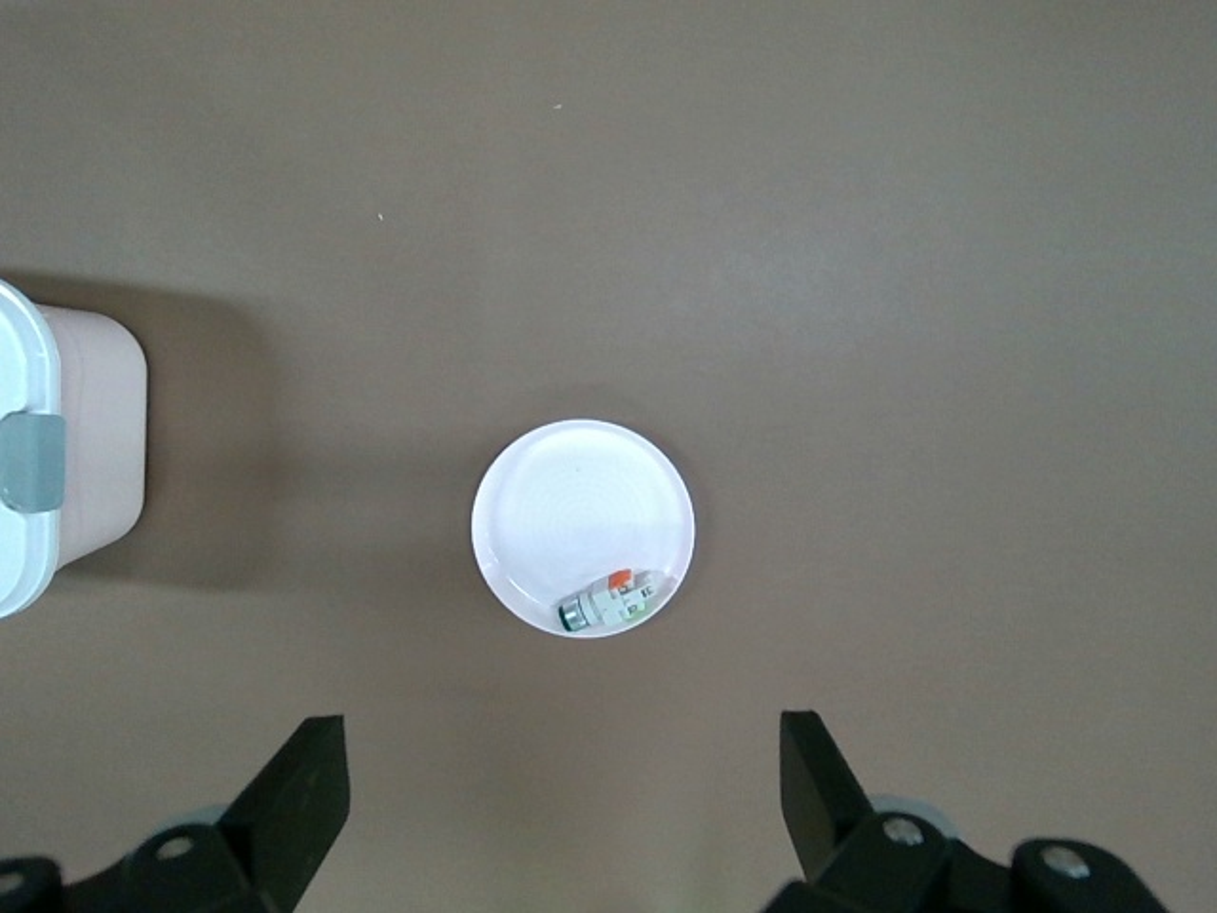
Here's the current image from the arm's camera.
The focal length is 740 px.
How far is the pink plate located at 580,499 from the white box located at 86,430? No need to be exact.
371 mm
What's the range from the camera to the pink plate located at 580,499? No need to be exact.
619 mm
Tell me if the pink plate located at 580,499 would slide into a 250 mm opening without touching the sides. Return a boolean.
true
